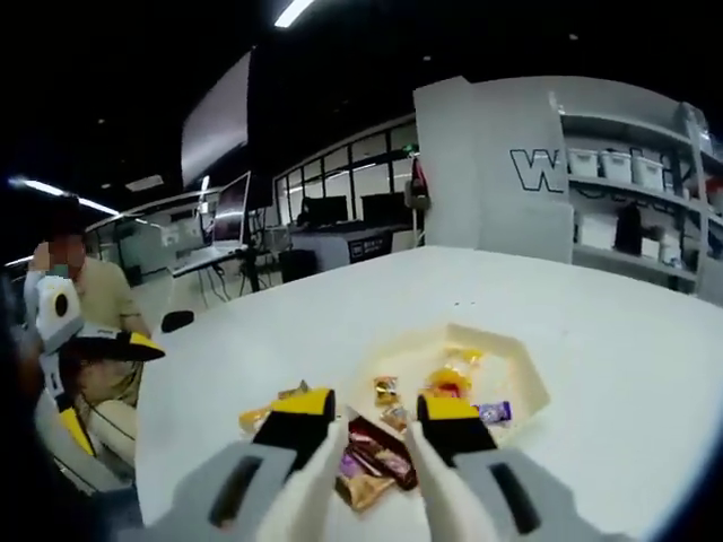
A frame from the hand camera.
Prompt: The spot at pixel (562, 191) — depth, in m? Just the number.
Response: 1.646

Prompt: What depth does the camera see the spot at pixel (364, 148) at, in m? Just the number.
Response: 3.657

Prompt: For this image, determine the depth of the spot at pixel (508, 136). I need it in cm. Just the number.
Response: 184.8

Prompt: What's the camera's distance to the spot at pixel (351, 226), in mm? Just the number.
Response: 2726

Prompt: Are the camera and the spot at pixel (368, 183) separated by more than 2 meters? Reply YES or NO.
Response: YES

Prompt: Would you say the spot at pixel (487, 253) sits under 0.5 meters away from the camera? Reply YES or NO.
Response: NO

